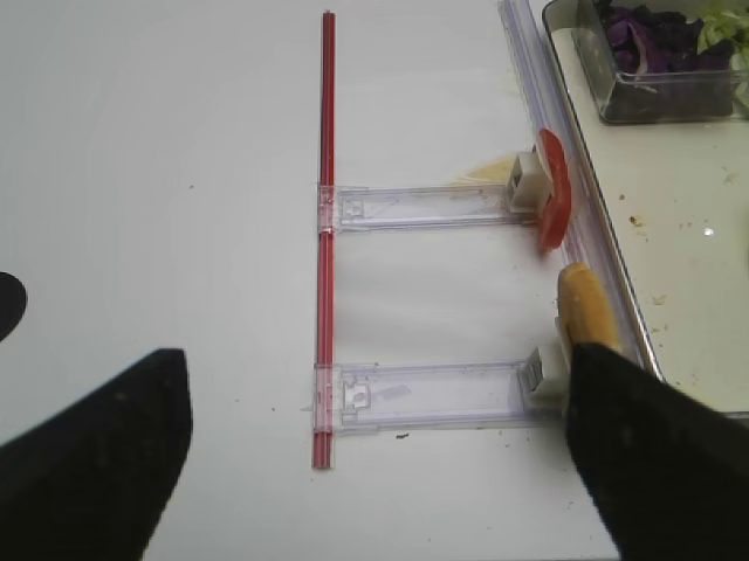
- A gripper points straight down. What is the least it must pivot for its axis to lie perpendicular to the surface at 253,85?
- 0°.
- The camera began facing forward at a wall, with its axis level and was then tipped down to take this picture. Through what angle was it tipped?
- 60°.
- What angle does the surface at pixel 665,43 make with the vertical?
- 71°.
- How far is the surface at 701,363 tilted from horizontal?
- 1°.
